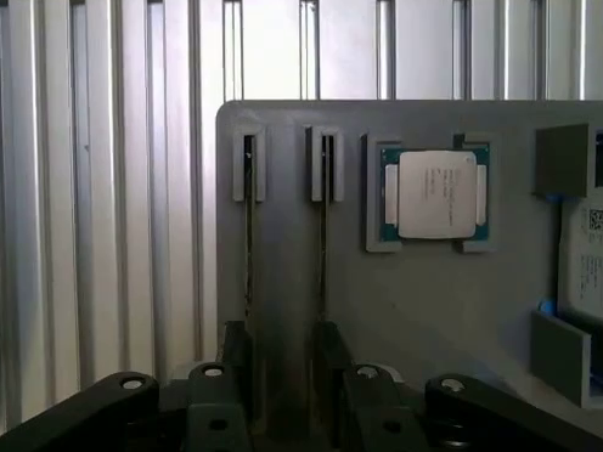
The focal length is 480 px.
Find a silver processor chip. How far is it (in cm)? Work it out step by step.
Location: (437, 179)
Edges: (437, 151), (437, 238)
Size in pixels = 238 - 151 = 87 px
True size ≈ 4.2 cm
Depth = focal length · true size / size in pixels = 480 · 4.2 / 87 = 23.2 cm
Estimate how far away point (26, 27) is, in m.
0.247
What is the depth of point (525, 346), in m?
0.245
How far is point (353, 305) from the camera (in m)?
0.244
